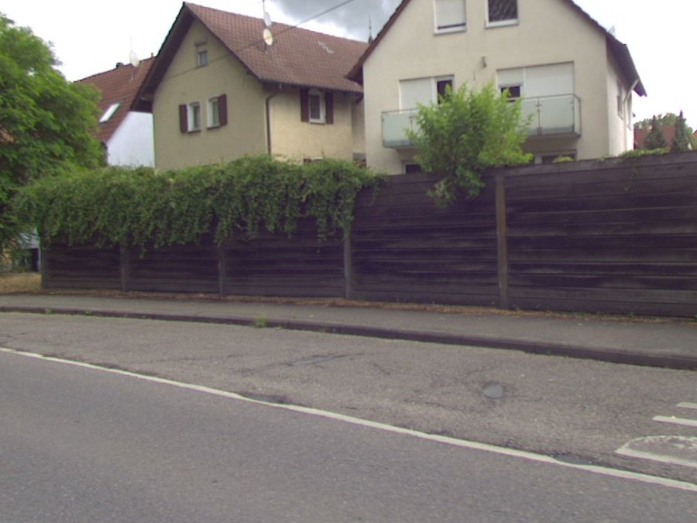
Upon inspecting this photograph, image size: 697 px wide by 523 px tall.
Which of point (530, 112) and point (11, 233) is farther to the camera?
point (11, 233)

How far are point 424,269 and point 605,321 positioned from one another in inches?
126

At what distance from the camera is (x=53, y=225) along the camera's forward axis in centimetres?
1764

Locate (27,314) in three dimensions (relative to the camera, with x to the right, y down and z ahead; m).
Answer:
(-5.93, 0.95, 14.77)

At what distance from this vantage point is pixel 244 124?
29293 millimetres

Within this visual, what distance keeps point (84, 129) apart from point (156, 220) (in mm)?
5713

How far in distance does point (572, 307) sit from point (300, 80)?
2100 cm

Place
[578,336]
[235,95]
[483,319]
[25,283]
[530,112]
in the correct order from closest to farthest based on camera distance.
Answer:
[578,336] → [483,319] → [530,112] → [25,283] → [235,95]

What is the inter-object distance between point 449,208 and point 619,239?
8.89 ft

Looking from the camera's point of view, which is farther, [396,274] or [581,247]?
[396,274]

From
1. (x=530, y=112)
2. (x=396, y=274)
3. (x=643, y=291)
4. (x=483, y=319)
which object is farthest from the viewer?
(x=396, y=274)

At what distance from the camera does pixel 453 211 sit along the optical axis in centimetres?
1160

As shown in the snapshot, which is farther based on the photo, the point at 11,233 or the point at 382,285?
the point at 11,233

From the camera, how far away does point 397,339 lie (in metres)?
9.70

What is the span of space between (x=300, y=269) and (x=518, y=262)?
14.1 ft

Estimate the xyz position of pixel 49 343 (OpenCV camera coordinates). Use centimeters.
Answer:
(-419, 111, 1117)

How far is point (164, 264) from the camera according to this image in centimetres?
1594

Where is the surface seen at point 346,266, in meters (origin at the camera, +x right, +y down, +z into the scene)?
(-0.02, 0.07, 13.03)

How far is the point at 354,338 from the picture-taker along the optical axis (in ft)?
33.5

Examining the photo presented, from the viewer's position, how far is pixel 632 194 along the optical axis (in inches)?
379

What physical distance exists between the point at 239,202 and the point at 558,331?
6898 mm

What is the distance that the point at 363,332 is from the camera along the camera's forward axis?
33.6 feet

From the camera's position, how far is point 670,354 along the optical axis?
294 inches
